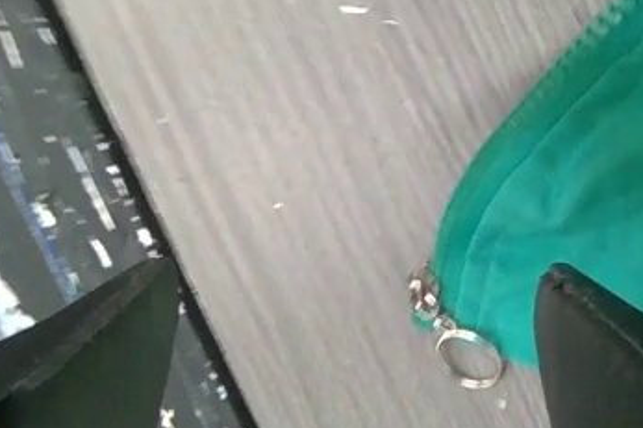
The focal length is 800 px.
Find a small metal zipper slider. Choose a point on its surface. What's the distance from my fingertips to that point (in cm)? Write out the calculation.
Where the fingertips would meet: pixel (350, 279), depth ≈ 14.9 cm
Small metal zipper slider: pixel (454, 339), depth ≈ 24.0 cm
Ahead = object depth - fingertip depth = 24.0 - 14.9 = 9.1 cm
Right of the fingertips ≈ 2.9 cm
Down from the fingertips ≈ 2.9 cm
Total distance = sqrt(ahead^2 + right^2 + down^2) = sqrt(9.1^2 + 2.9^2 + 2.9^2) = 10.0 cm
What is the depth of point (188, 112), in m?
0.27
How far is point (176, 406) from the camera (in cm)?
32.7
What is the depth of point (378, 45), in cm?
22.2
